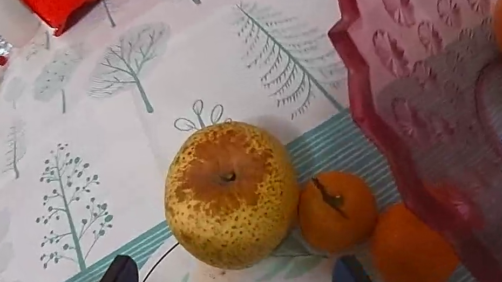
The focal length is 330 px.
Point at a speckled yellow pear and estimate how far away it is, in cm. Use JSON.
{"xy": [232, 191], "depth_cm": 13.8}
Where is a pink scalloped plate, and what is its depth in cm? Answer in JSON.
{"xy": [429, 77], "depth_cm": 16.0}
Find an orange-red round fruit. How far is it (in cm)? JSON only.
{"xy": [337, 211], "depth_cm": 14.1}
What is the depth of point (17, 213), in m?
0.268
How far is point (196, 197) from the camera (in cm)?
13.8
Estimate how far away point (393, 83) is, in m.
0.140
